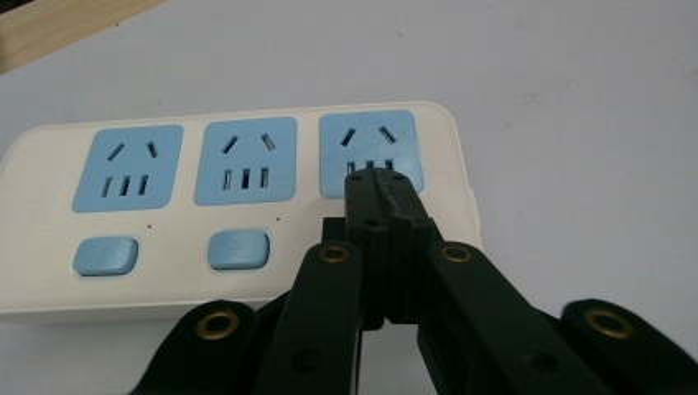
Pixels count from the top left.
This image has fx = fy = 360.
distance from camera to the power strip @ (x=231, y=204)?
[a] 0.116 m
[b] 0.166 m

a

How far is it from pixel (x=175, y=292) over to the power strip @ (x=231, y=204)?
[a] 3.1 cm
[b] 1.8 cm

a

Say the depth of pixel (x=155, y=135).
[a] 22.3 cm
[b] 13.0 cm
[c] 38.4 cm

b

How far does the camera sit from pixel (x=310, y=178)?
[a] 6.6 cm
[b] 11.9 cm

b

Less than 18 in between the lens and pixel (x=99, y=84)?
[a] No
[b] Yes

b

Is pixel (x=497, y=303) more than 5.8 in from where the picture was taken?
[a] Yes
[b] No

b

